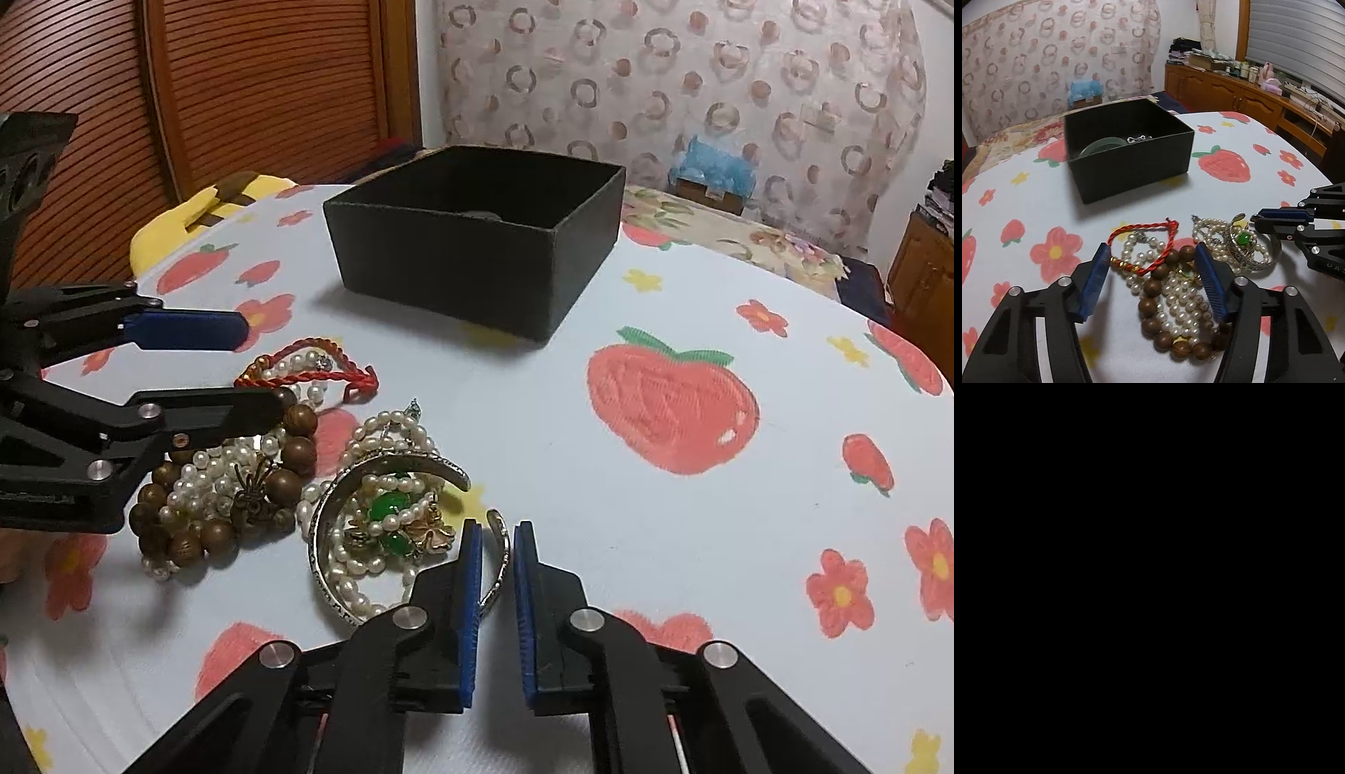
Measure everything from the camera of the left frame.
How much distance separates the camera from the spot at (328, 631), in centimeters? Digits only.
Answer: 11.0
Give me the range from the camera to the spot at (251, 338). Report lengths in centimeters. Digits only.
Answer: 22.0
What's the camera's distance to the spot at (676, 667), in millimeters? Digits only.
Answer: 64
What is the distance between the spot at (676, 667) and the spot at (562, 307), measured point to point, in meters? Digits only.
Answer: 0.165
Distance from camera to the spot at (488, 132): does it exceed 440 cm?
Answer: no
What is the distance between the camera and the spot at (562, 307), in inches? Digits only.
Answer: 7.9
